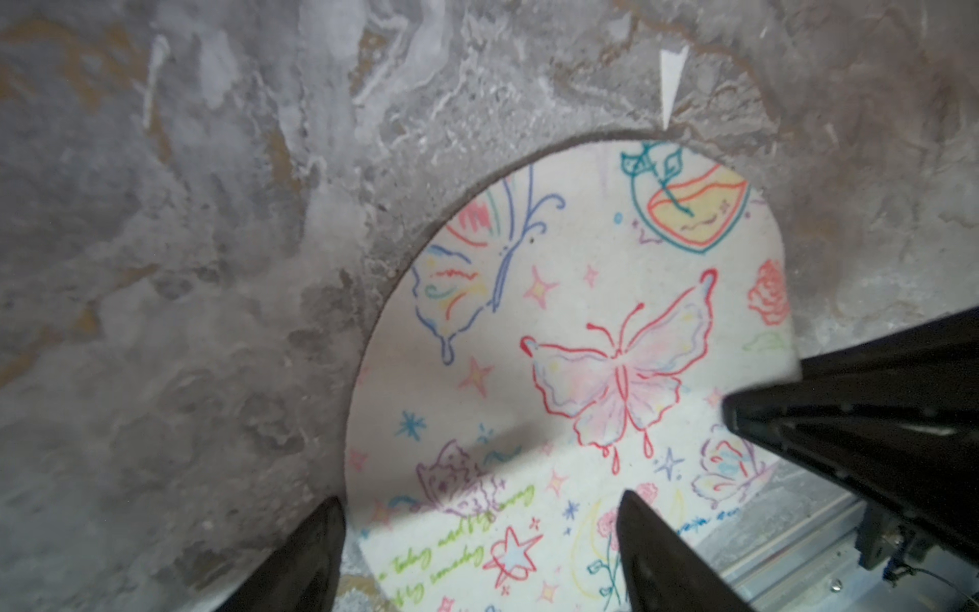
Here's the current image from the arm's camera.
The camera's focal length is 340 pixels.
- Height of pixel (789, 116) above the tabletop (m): 0.000
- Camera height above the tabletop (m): 0.084
